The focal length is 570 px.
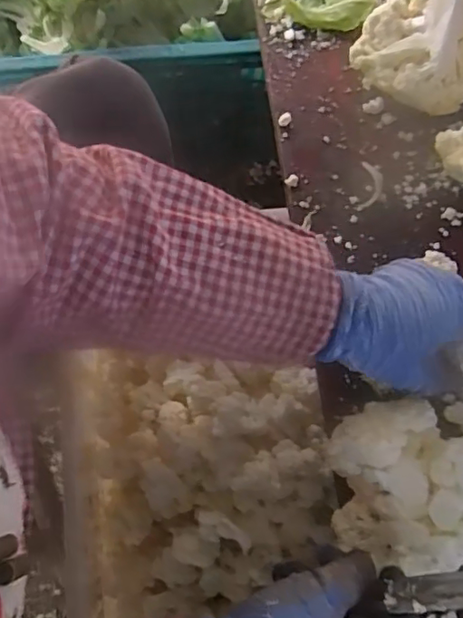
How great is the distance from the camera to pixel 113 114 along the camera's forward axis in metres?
0.454

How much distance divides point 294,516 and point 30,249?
0.437 m

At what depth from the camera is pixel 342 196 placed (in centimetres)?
49.5

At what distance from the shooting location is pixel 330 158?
0.505 metres

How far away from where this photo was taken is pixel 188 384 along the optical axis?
591mm

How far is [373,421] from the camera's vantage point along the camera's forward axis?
0.386 meters

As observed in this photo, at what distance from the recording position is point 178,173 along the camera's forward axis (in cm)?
34.4

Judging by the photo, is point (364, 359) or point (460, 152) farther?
point (460, 152)

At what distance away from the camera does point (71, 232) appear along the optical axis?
0.982ft

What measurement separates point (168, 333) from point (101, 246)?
0.074 m

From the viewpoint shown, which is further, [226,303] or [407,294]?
[407,294]

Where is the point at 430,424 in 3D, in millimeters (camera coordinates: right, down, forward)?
(133, 77, 393)

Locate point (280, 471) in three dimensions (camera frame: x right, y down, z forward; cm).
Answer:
(4.7, 15.9, 57.2)

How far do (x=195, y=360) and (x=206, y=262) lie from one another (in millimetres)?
290

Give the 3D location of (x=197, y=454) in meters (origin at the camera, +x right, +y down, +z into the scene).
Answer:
(-0.034, 0.144, 0.577)

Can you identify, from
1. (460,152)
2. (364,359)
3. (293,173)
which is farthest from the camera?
(293,173)

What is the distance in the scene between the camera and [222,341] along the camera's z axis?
359 mm

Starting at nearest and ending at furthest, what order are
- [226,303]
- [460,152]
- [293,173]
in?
[226,303] → [460,152] → [293,173]

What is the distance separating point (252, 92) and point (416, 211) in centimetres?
32.7

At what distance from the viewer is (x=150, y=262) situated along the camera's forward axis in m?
0.323

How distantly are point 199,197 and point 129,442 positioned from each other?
0.313m

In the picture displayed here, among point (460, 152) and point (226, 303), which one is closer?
point (226, 303)

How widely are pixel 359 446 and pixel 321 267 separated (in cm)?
12.3
